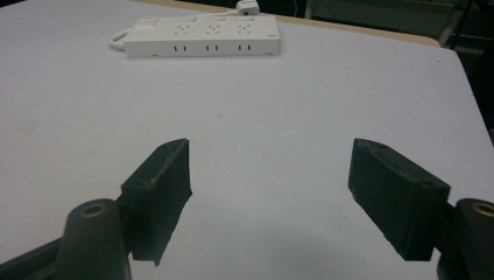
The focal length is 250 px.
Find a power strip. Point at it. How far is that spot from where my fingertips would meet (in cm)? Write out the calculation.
Where the fingertips would meet: pixel (266, 154), depth ~ 11.2 cm
Power strip: pixel (207, 35), depth ~ 34.4 cm
Ahead = object depth - fingertip depth = 34.4 - 11.2 = 23.2 cm
Right of the fingertips ~ -6.1 cm
Down from the fingertips ~ -14.8 cm
Distance = sqrt(ahead**2 + right**2 + down**2) = sqrt(23.2**2 + (-6.1)**2 + (-14.8)**2) = 28.2 cm
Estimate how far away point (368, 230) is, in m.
0.17
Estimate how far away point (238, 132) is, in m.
0.24
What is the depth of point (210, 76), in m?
0.32
